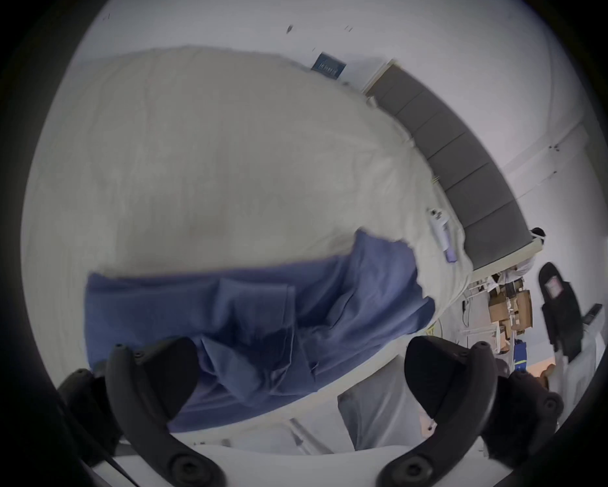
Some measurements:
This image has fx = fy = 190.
Q: Tell me if pixel 266,199 is nearer to the camera than 550 mm. (yes/no)
A: yes
Q: I'd like to know which is nearer the camera: pixel 305,248 or pixel 285,137.
A: The closer one is pixel 305,248.
Q: Find the depth of pixel 408,185.
A: Estimated at 469 mm.
Q: Determine whether pixel 228,159 is positioned at a distance of less than 430 mm from the camera. (yes/no)
A: yes
Q: Length of the straight line joining pixel 285,137 and pixel 228,159?
A: ~123 mm
Q: Is pixel 284,181 out past 100 mm from the camera? (yes/no)
A: yes
Q: Distance from pixel 305,248 to pixel 321,296?
A: Straight line: 64 mm.
Q: How far from pixel 266,199 is pixel 408,185?
A: About 443 mm.
